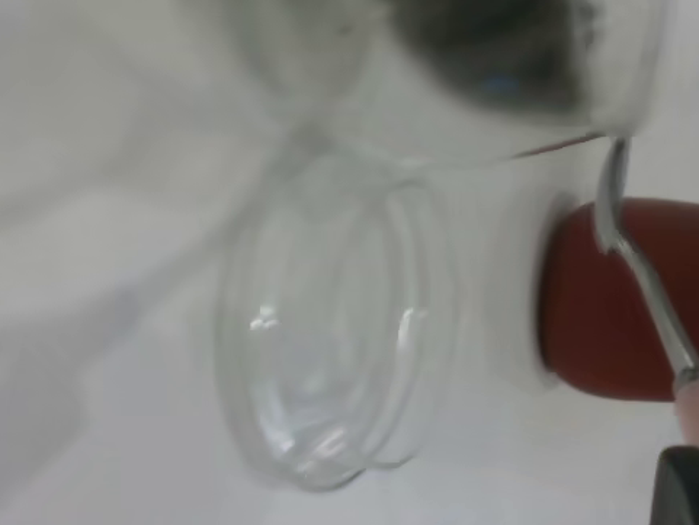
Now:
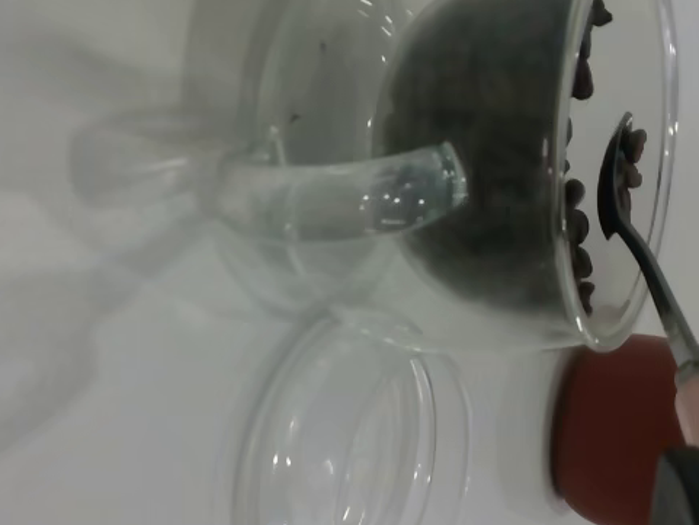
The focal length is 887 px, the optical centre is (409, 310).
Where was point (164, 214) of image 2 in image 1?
[120, 12]
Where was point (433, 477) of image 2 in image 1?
[425, 338]
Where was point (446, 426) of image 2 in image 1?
[435, 286]
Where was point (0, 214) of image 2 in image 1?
out of view
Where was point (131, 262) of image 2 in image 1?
[88, 62]
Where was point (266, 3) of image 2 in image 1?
out of view
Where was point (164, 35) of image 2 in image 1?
out of view
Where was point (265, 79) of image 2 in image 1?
out of view
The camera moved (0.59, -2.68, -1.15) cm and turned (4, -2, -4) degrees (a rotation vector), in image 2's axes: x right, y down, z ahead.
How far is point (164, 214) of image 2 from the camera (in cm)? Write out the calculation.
Same point in image 1: (120, 12)
Lens distortion: small
Without the rotation = (120, 12) rotated by (-4, 2, 4) degrees = (178, 64)
Shift in y = 64 - 214 = -150 px
Pixels from centre = 64 - 310 = -246 px
Depth = (focal length * move down - pixels from centre * move ahead) / shift = (887 * (-2.68) - (-246) * (-1.15)) / (-150) = (-2377.16 - 282.9) / (-150) = -2660.06 / (-150) = 17.7 cm
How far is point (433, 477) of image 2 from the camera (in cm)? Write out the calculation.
Same point in image 1: (425, 338)
Lens distortion: small
Without the rotation = (425, 338) rotated by (-4, 2, 4) degrees = (452, 402)
Shift in y = 402 - 477 = -75 px
Pixels from centre = 402 - 310 = 92 px
Depth = (focal length * move down - pixels from centre * move ahead) / shift = (887 * (-2.68) - 92 * (-1.15)) / (-75) = (-2377.16 - (-105.8)) / (-75) = -2271.36 / (-75) = 30.3 cm
